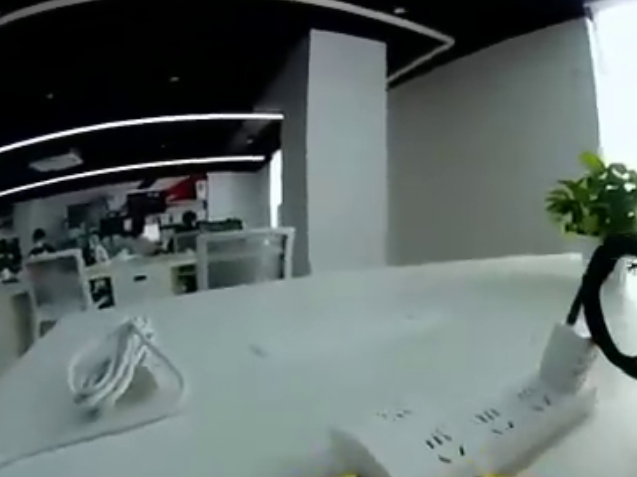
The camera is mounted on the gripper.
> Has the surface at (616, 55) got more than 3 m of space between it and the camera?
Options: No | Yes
No
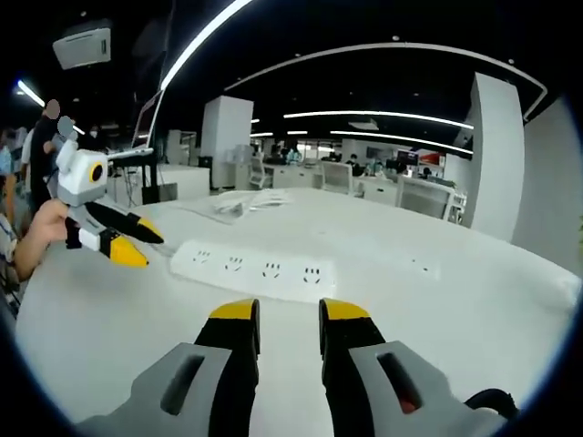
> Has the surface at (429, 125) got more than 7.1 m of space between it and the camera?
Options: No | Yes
No
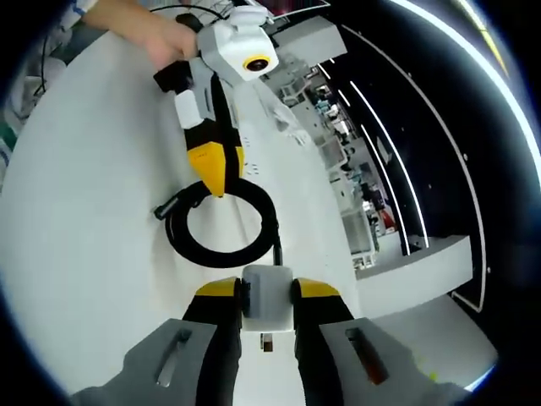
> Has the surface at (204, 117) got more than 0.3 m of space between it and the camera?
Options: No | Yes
No
